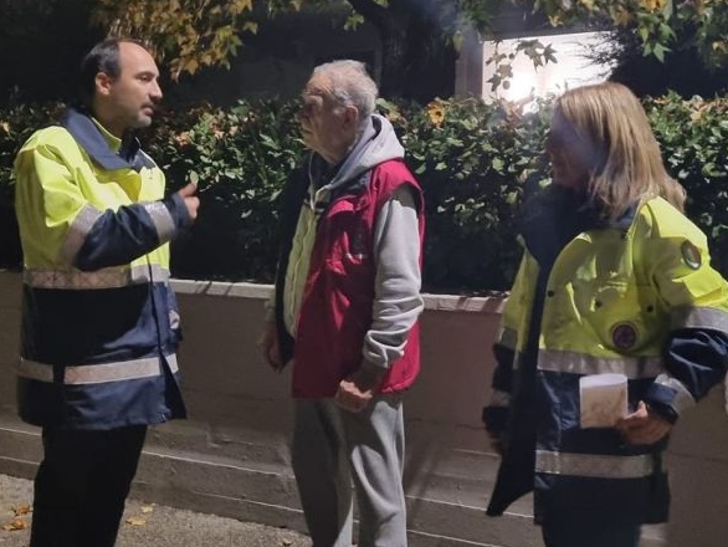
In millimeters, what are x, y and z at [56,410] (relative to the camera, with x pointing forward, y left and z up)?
(3979, 1018, -458)

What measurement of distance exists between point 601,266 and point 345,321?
1259mm

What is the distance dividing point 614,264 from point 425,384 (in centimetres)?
221

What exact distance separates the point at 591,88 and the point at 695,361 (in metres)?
0.78

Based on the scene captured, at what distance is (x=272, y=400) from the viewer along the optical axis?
18.4 feet

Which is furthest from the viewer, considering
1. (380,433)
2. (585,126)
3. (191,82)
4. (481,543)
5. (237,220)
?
(191,82)

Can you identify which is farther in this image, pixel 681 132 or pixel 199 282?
pixel 199 282

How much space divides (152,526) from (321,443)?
1631mm

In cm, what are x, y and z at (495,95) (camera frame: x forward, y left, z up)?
(573, -64, 86)

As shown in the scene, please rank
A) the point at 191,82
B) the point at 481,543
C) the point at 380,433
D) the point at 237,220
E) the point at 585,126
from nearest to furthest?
the point at 585,126 → the point at 380,433 → the point at 481,543 → the point at 237,220 → the point at 191,82

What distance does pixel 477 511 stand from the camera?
501 centimetres

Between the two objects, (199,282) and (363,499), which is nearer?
(363,499)

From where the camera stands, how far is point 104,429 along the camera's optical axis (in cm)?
396

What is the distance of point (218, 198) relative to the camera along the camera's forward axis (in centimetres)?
608

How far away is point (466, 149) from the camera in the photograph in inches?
206

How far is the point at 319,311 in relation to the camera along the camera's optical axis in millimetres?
4118

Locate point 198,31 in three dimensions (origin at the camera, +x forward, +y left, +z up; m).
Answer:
(7.30, 0.99, 1.45)

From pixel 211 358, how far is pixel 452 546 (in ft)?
5.07

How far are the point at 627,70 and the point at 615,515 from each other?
5401 mm

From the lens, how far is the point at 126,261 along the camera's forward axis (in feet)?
12.6

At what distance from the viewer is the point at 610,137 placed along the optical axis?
3077mm

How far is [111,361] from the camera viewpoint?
13.1 feet
